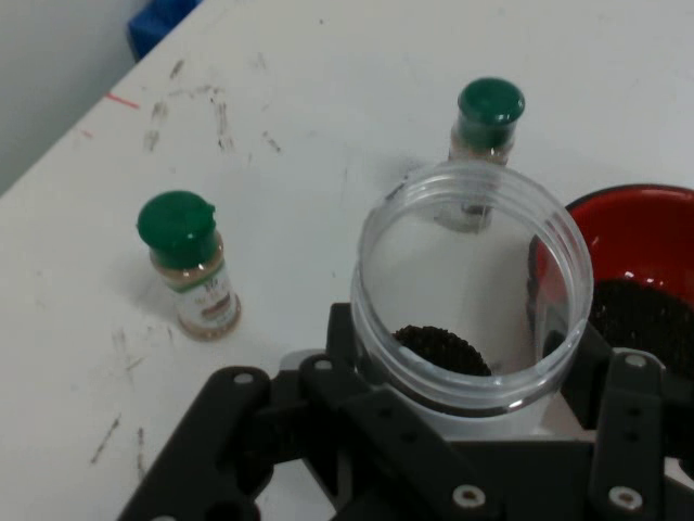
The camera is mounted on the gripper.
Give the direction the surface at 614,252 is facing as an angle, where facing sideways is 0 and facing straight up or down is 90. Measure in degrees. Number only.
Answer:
32
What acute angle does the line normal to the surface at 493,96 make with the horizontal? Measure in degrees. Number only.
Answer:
88
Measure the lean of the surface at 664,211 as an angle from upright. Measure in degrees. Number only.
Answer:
26
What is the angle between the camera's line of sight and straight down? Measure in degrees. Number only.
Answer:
35
